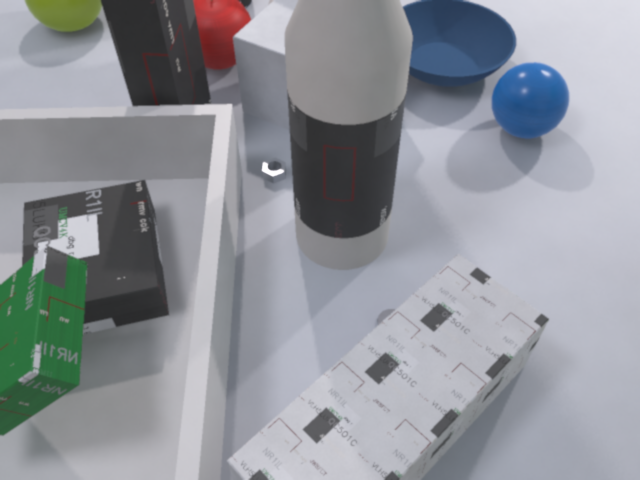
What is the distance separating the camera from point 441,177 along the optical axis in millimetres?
563

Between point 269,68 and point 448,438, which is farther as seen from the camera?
point 269,68

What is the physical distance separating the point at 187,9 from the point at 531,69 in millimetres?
294

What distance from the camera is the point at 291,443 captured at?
35.1 centimetres

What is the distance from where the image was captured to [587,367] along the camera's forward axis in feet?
1.47

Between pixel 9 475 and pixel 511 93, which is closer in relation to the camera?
pixel 9 475

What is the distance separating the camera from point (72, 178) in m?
0.56

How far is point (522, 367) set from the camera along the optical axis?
44.5 centimetres

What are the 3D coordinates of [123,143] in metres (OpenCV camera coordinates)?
(-0.161, -0.079, 0.526)

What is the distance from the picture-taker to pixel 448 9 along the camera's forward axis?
0.68 meters

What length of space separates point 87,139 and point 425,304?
0.31m

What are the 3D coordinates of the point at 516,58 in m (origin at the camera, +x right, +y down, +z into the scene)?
(0.205, -0.189, 0.668)

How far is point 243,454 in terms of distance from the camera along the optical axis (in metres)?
0.35

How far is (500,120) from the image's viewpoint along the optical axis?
57.1cm

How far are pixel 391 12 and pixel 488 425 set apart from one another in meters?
0.27

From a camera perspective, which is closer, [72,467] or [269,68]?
[72,467]

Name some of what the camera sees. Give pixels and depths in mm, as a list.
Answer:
- box (40, 334): 346 mm
- bowl (457, 41): 677 mm

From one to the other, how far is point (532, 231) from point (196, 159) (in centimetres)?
28.6
